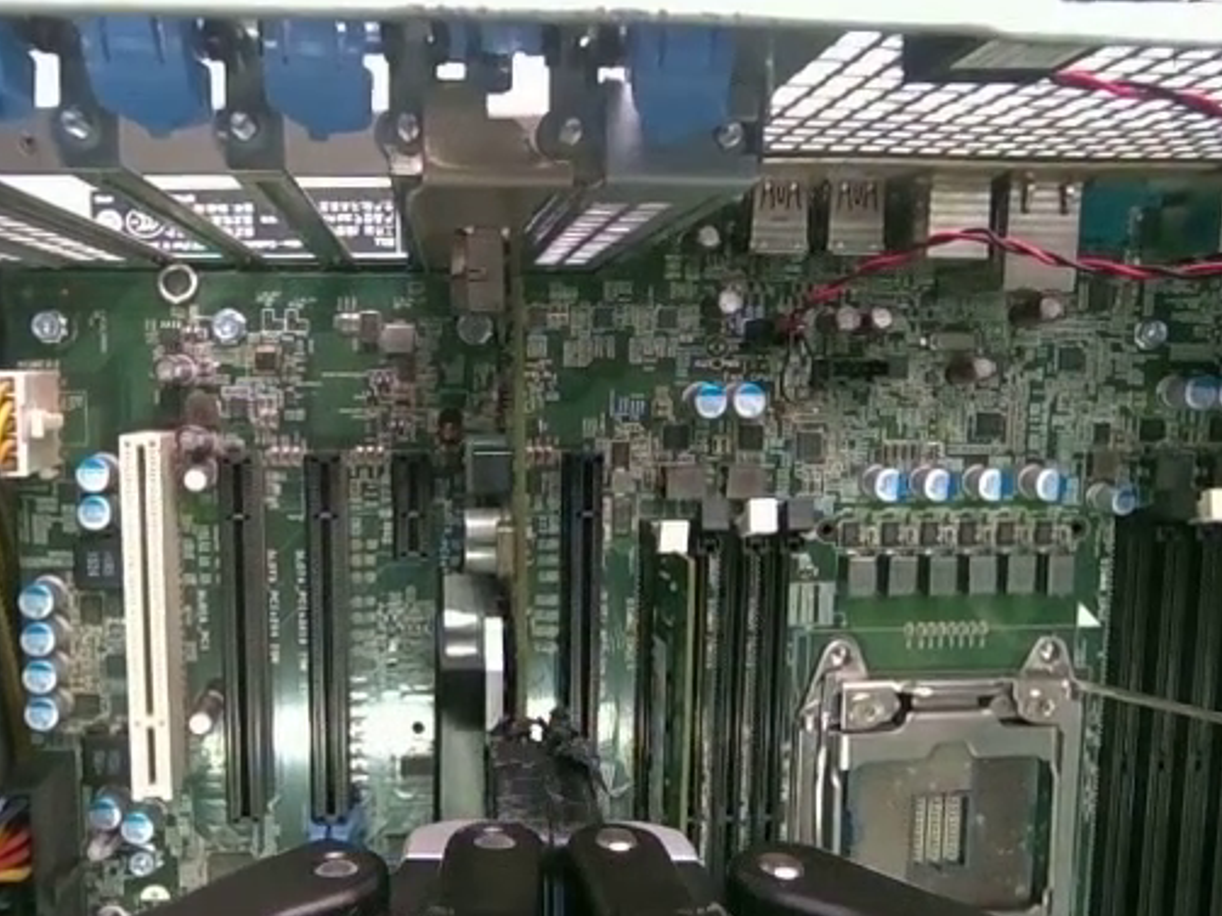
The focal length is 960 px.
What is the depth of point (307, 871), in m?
0.100
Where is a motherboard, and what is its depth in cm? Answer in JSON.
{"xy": [798, 538], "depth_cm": 22.7}
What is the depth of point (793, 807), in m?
0.244
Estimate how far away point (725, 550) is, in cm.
23.3
